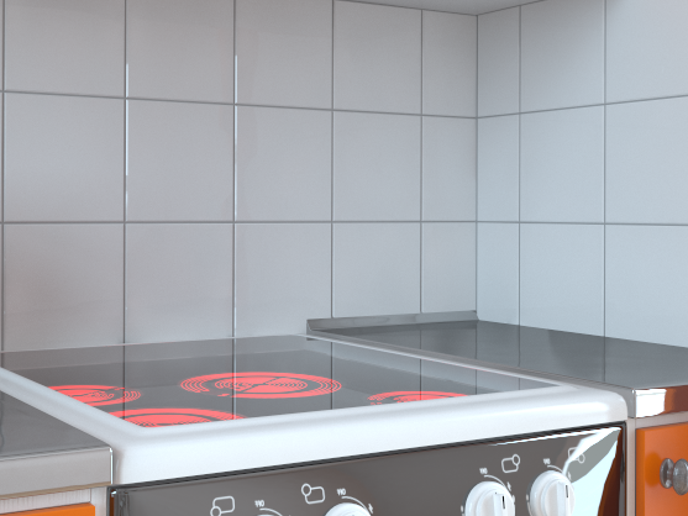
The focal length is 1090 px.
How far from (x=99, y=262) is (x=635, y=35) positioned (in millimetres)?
878

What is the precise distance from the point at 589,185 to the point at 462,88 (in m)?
0.32

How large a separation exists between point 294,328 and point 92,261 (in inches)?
14.7

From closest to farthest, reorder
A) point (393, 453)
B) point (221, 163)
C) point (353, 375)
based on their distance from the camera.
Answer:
1. point (393, 453)
2. point (353, 375)
3. point (221, 163)

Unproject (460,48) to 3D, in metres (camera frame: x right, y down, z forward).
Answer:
(0.21, -0.37, 1.97)

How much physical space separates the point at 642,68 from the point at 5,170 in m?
0.96

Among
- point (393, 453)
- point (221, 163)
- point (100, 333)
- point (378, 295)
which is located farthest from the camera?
point (378, 295)

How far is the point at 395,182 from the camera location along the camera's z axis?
190cm

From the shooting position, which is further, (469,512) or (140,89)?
(140,89)

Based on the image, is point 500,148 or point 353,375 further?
point 500,148

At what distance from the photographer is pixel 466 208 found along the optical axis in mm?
1990

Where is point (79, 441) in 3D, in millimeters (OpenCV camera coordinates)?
(-223, 155, 914)

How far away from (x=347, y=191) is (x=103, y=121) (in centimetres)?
45

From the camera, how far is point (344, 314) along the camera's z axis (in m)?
1.85

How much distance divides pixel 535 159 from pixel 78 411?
3.43ft

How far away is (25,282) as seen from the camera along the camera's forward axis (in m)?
1.53

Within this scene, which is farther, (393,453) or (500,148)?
(500,148)

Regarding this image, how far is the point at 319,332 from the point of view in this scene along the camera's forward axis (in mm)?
1775

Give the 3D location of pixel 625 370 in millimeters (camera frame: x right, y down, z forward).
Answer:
(342, 137, 1389)

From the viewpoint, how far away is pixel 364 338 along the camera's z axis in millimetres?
1684

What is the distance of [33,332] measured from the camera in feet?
5.06

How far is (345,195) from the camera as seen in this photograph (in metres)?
1.84

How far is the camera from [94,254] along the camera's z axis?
1.59 meters
